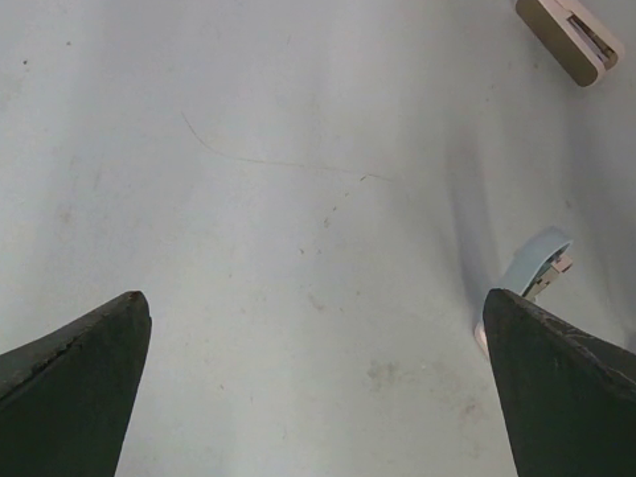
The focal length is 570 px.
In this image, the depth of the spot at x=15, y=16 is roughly 39.0 cm.
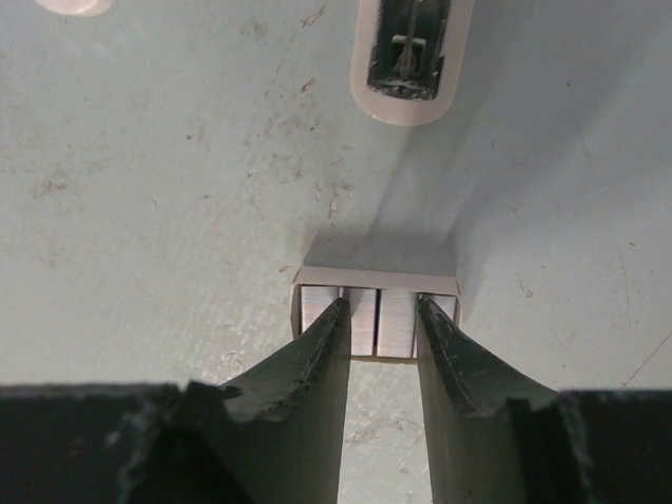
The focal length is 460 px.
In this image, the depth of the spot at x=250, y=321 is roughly 17.6 cm.
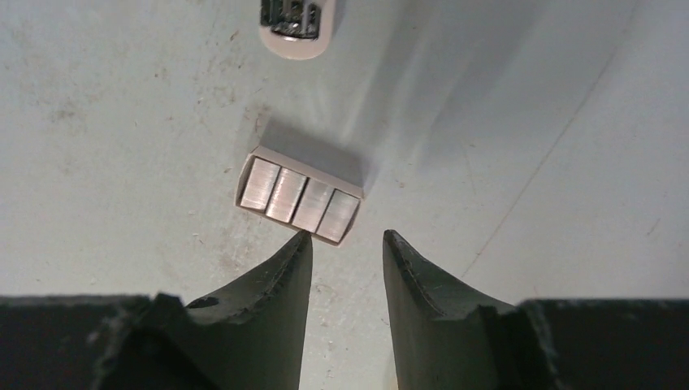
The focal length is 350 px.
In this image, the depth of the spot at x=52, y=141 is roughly 17.6 cm.
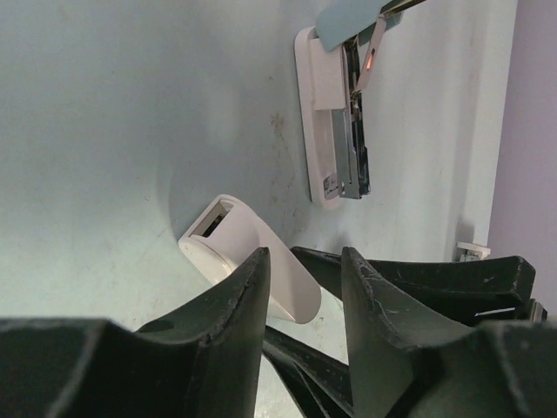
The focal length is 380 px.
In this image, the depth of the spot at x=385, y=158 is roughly 30.4 cm.
